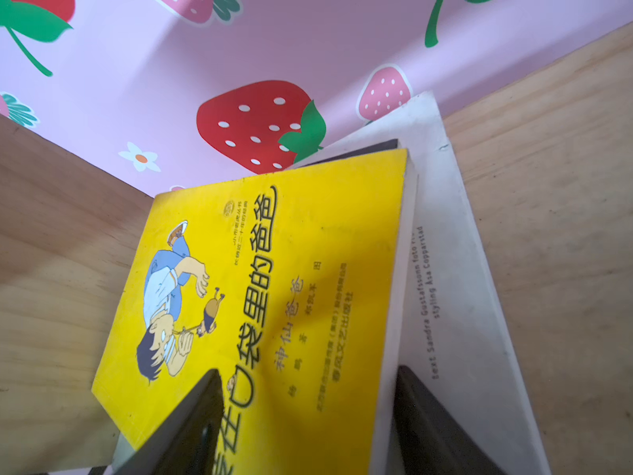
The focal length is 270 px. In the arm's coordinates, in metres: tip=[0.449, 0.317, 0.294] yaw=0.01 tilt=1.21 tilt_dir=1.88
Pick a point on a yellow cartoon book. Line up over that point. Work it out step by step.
Yellow cartoon book: pixel (263, 292)
Spot straight below the gripper: (305, 384)
Offset right in the picture ~ -0.016 m
Offset up in the picture ~ 0.033 m
Picture right, in the arm's axes = (cos(yaw), sin(yaw)) = (cos(0.01), sin(0.01)) = (1.000, 0.010)
Picture up, in the arm's axes = (-sin(yaw), cos(yaw)) = (-0.010, 1.000)
Move = offset right * picture right + offset up * picture up = -0.016 * (1.000, 0.010) + 0.033 * (-0.010, 1.000) = (-0.016, 0.033) m
Target = tip + move = (0.449, 0.317) + (-0.016, 0.033) = (0.433, 0.350) m
Length of the move = sqrt((-0.016)**2 + 0.033**2) = 0.037 m
Lined up already (within 0.02 m)? 0.037 >= 0.02, so no
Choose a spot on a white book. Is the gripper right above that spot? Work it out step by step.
White book: pixel (455, 345)
Spot straight below the gripper: (305, 384)
Offset right in the picture ~ 0.048 m
Offset up in the picture ~ 0.009 m
Picture right, in the arm's axes = (cos(yaw), sin(yaw)) = (cos(0.01), sin(0.01)) = (1.000, 0.010)
Picture up, in the arm's axes = (-sin(yaw), cos(yaw)) = (-0.010, 1.000)
Move = offset right * picture right + offset up * picture up = 0.048 * (1.000, 0.010) + 0.009 * (-0.010, 1.000) = (0.048, 0.009) m
Target = tip + move = (0.449, 0.317) + (0.048, 0.009) = (0.497, 0.326) m
Length of the move = sqrt(0.048**2 + 0.009**2) = 0.049 m
Lined up (within 0.02 m)? 0.049 >= 0.02, so no
